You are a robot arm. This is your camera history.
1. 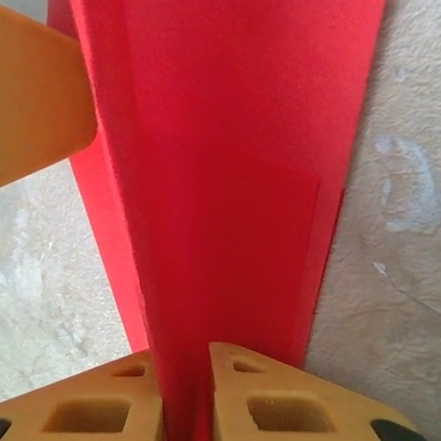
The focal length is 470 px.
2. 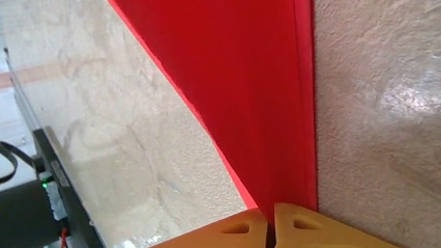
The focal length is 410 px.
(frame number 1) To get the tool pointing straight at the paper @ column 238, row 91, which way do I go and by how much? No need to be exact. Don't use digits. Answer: Right one centimetre, then up five centimetres.
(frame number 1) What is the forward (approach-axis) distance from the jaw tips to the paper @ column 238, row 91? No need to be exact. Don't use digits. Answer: One centimetre.
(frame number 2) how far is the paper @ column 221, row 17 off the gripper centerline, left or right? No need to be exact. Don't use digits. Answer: Left one centimetre.
